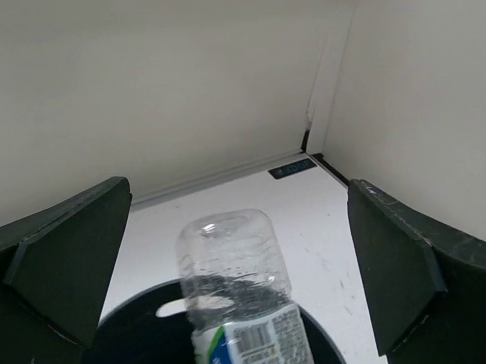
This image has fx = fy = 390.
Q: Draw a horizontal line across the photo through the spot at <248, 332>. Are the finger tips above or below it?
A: The finger tips appear above the spot at <248, 332> in the photo.
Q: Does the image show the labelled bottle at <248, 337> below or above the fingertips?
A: In the image, the labelled bottle at <248, 337> is below the fingertips.
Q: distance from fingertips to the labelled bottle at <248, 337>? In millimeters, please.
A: My estimate: 127 mm.
